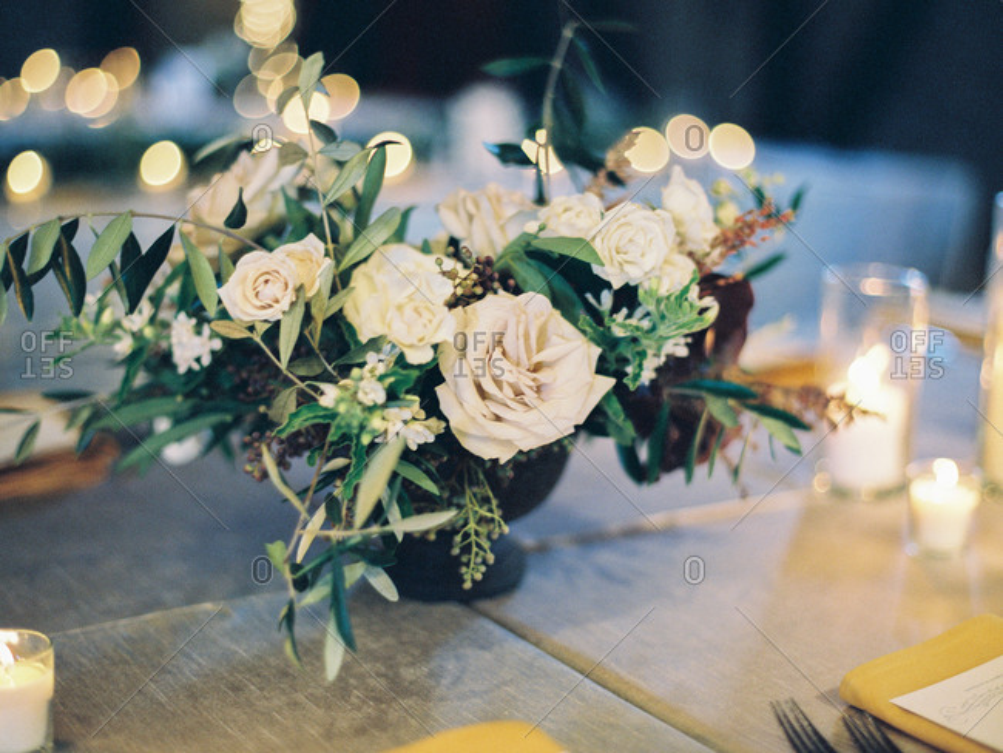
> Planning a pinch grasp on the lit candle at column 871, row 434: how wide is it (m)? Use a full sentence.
The lit candle at column 871, row 434 is roughly 0.050 meters across.
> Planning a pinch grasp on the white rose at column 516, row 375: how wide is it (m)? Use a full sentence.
The white rose at column 516, row 375 is roughly 0.082 meters across.
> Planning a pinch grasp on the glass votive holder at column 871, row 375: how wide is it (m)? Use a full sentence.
The glass votive holder at column 871, row 375 is roughly 0.071 meters across.
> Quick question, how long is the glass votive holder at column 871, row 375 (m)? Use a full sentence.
The object referred to as the glass votive holder at column 871, row 375 is roughly 0.162 meters long.
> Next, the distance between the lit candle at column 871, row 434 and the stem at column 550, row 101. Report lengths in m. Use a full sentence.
The direct distance between the lit candle at column 871, row 434 and the stem at column 550, row 101 works out to 0.344 meters.
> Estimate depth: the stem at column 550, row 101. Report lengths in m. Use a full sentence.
The stem at column 550, row 101 sits 0.817 meters from the camera.
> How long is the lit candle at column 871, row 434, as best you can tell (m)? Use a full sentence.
The estimate for the length of the lit candle at column 871, row 434 is 0.103 meters.
